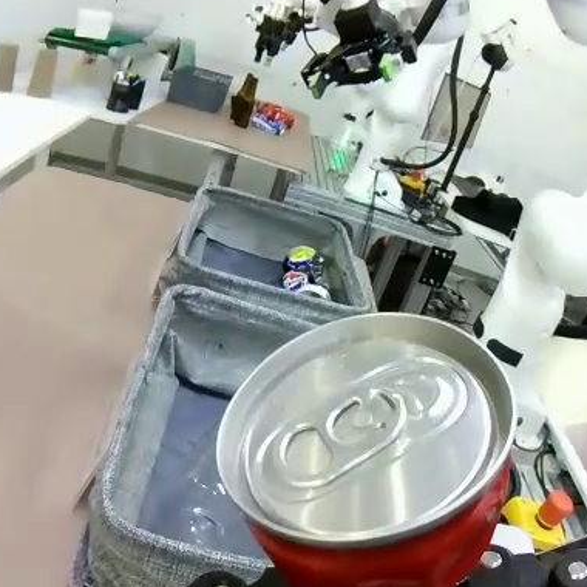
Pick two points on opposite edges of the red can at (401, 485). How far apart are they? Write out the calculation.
True size: about 5.2 cm
Endpoints: (302, 337), (463, 578)
Apparent size = sqrt((463 - 302)^2 + (578 - 337)^2) = 290 px
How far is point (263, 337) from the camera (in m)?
0.535
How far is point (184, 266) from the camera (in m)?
0.563
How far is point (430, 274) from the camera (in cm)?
202.9
